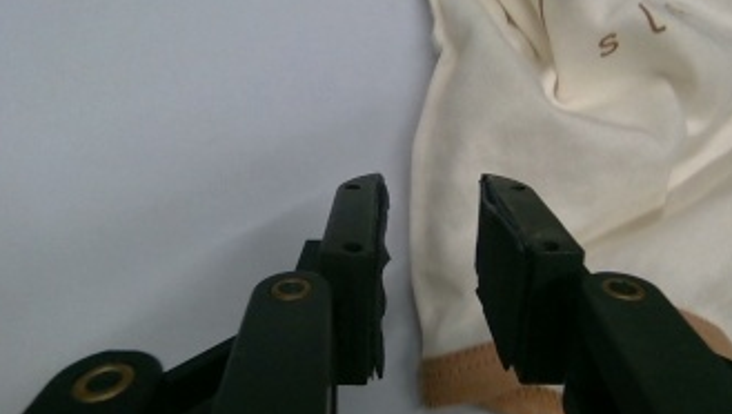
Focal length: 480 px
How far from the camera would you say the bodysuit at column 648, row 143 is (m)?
0.158
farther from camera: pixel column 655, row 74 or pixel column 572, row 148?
pixel column 655, row 74
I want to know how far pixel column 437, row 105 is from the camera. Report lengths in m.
0.150
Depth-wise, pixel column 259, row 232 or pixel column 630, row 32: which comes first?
pixel column 259, row 232
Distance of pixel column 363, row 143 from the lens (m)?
0.147
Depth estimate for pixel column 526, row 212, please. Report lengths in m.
0.089
